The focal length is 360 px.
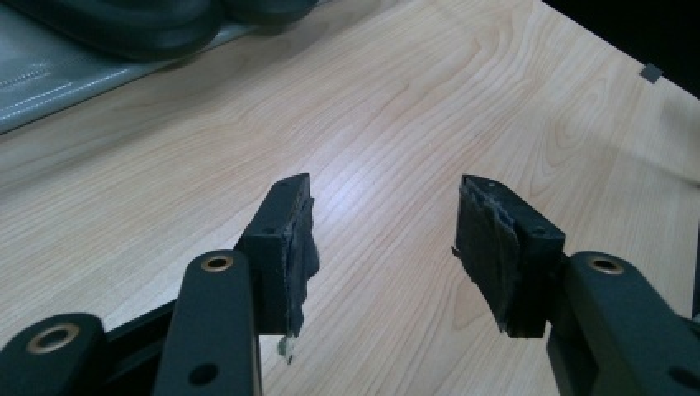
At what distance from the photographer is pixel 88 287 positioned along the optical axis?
0.153 m

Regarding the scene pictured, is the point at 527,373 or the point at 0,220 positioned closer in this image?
the point at 0,220

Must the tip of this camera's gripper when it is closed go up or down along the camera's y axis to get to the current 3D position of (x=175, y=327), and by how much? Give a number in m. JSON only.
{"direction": "down", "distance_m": 0.018}

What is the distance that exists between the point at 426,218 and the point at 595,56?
37.1 cm

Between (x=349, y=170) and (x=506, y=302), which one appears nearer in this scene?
(x=506, y=302)

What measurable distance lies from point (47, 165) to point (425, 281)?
0.669 feet

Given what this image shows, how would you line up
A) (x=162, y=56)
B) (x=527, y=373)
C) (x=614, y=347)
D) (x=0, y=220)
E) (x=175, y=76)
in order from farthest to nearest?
(x=175, y=76) > (x=162, y=56) > (x=527, y=373) > (x=0, y=220) > (x=614, y=347)

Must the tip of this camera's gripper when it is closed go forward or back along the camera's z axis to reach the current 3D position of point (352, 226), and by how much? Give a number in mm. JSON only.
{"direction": "forward", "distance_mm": 94}

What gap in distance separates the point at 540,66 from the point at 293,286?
0.398 metres

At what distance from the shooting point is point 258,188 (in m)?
0.203

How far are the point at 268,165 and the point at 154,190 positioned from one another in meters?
0.062

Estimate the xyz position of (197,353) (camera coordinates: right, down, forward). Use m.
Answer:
(-0.022, 0.022, 0.051)

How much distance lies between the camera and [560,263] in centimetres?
7.5

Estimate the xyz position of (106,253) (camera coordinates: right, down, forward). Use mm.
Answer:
(-111, 25, 163)

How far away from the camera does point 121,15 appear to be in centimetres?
19.9

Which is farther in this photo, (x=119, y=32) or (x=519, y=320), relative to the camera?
(x=119, y=32)

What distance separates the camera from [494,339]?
191mm

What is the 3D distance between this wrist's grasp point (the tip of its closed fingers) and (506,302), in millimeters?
45

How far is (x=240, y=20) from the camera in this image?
10.15 inches

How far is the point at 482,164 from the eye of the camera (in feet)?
0.874

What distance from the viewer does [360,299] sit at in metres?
0.183

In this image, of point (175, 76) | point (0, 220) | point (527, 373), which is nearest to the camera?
point (0, 220)

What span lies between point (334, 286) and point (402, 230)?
0.056m

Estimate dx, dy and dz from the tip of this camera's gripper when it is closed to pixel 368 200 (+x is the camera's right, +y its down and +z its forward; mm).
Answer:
(2, -1, 108)

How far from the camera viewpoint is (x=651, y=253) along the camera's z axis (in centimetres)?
26.1

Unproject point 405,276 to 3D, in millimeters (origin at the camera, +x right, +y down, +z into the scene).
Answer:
(30, 43, 197)

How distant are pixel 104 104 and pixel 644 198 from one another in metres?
0.403
